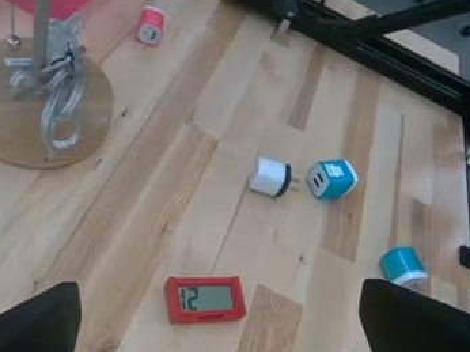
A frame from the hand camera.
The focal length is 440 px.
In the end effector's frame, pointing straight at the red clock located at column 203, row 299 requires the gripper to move down.
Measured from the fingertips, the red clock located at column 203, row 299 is 25.8 centimetres away.
